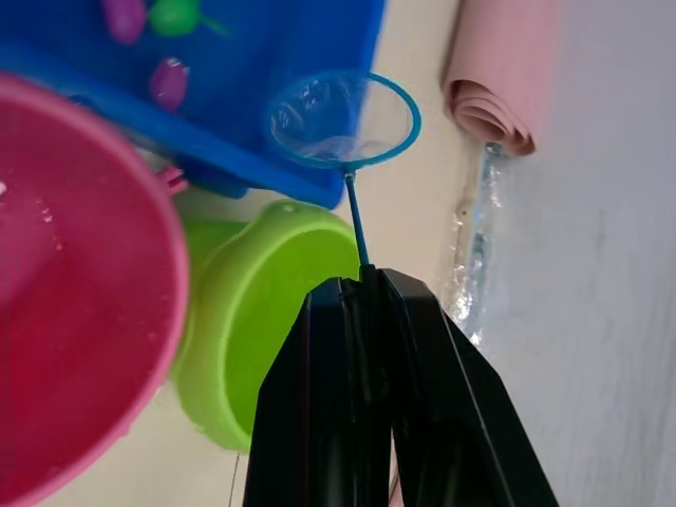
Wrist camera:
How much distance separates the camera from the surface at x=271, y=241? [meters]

0.174 m

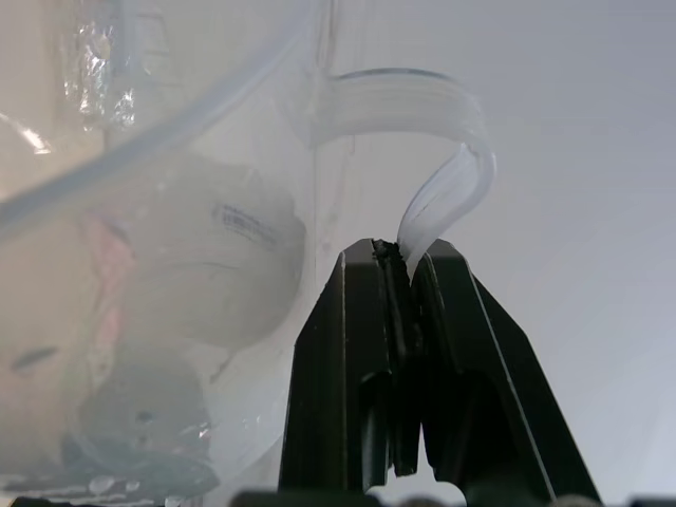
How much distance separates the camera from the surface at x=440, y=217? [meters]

0.076 m

